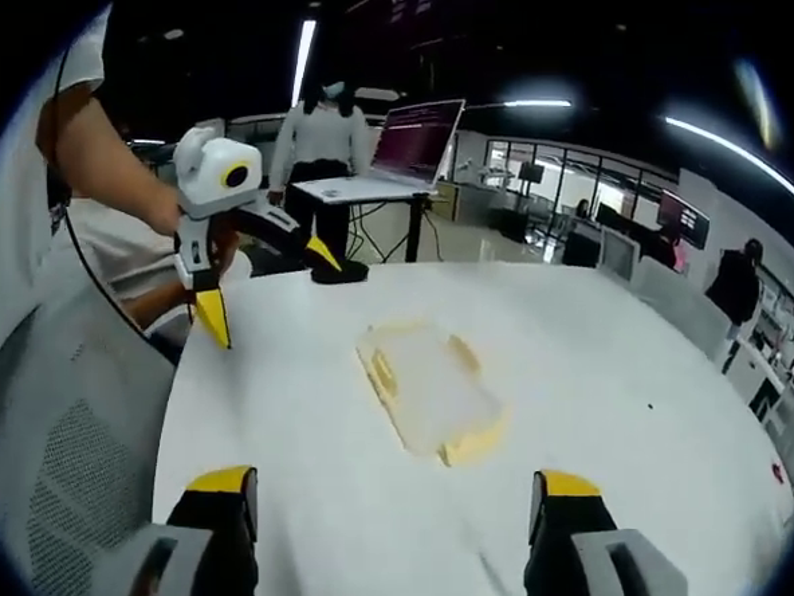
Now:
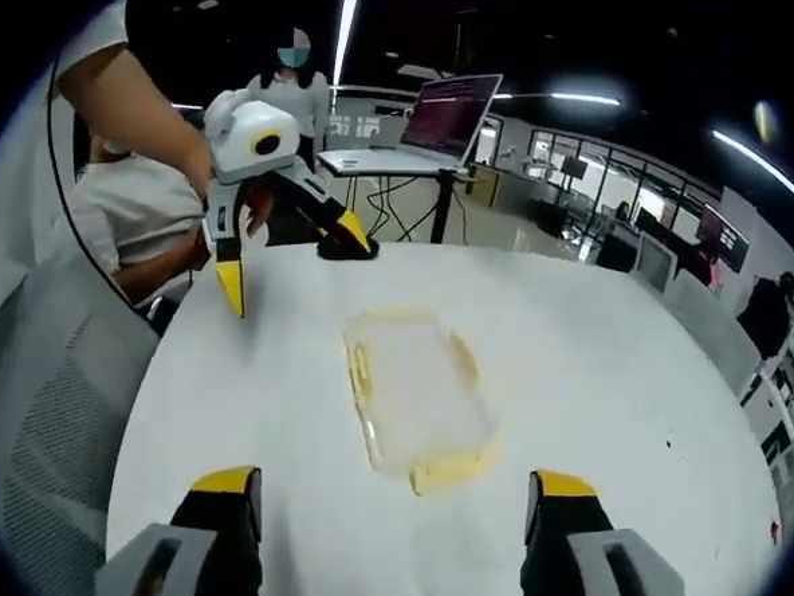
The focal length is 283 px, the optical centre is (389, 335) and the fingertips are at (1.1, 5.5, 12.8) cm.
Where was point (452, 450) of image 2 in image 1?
[469, 428]
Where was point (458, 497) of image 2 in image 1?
[482, 464]
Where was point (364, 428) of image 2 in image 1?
[392, 419]
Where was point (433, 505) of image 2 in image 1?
[462, 473]
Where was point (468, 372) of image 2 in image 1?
[471, 366]
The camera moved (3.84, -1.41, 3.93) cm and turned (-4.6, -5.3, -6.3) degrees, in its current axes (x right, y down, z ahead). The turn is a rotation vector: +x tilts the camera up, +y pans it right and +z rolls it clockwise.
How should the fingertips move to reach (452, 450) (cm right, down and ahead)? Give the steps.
In image 1: (469, 428)
Lens distortion: small
Without the rotation = (469, 428) rotated by (4.6, 5.3, 6.3) degrees = (486, 415)
Parallax in y = 415 - 450 = -35 px
Pixels from centre = 415 - 335 = 80 px
Depth = (focal length * move down - pixels from centre * move ahead) / parallax = (283 * (-1.41) - 80 * 3.93) / (-35) = (-399.03 - 314.4) / (-35) = -713.43 / (-35) = 20.4 cm
Right of the camera ~ 4.9 cm
Down from the camera ~ 9.0 cm
From the fingertips = (right, down, depth) - fingertips = (4.9, 9.0, 20.4) - (1.1, 5.5, 12.8) = (3.8, 3.5, 7.6) cm
Between the fingers? no
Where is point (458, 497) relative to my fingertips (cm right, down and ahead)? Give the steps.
In image 1: (482, 464)
Lens distortion: too large to triangulate
Depth ~ 17.3 cm
Right of the camera ~ 4.8 cm
Down from the camera ~ 11.5 cm
From the fingertips = (right, down, depth) - fingertips = (4.8, 11.5, 17.3) - (1.1, 5.5, 12.8) = (3.7, 6.0, 4.5) cm
Between the fingers? no
